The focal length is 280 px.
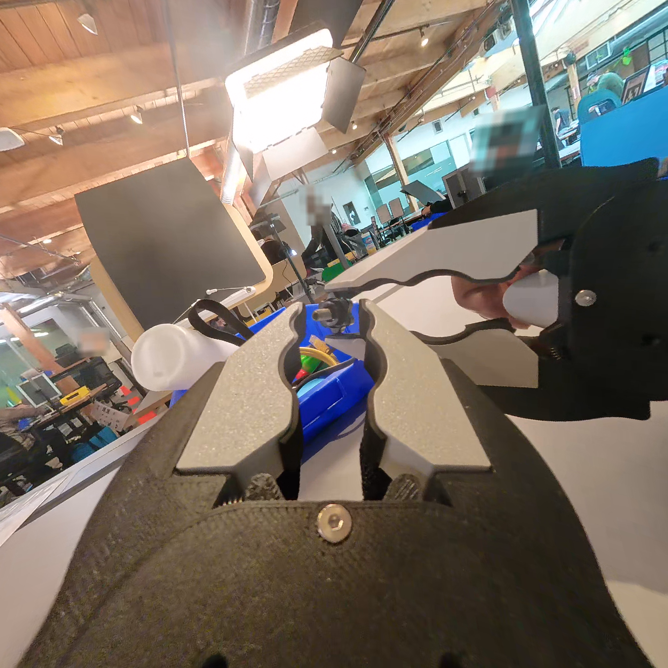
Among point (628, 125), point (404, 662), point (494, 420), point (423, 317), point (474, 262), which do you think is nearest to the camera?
point (404, 662)

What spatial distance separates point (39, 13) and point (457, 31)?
5.83 meters

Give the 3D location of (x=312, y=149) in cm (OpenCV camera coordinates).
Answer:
(-5.9, -49.8, 75.7)

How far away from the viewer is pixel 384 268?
0.14 m

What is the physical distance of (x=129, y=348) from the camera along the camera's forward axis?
488.9 centimetres

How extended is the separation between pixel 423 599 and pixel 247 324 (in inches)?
78.69

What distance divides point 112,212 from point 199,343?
0.56 m

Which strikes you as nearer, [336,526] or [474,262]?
[336,526]

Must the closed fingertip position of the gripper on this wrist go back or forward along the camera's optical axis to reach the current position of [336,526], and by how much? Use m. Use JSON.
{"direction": "back", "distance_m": 0.099}

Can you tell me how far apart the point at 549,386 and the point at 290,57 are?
2.140 feet

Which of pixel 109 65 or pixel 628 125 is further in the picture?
pixel 109 65

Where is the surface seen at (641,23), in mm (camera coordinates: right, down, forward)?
(4303, -4347, 3928)

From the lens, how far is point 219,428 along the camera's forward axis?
7.2 centimetres

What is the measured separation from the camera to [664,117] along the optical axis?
507mm

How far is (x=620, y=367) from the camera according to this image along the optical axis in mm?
99

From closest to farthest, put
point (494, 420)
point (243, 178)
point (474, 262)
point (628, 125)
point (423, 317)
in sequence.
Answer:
point (494, 420)
point (474, 262)
point (423, 317)
point (628, 125)
point (243, 178)

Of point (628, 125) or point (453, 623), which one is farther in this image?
point (628, 125)

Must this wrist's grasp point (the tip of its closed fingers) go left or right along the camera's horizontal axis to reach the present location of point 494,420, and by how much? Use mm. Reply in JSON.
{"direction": "right", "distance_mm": 42}

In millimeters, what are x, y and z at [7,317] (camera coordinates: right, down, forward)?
(-5553, -281, 4762)

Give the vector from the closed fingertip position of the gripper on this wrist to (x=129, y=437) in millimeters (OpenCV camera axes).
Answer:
(-437, 238, 447)

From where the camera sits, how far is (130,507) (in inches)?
2.21

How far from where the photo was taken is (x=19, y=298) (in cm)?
482.6

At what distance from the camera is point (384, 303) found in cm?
62.9

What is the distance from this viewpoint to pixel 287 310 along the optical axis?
0.403 feet

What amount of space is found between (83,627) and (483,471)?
0.07m

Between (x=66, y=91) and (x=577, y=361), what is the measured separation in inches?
160.16

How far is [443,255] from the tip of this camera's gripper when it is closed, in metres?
0.06
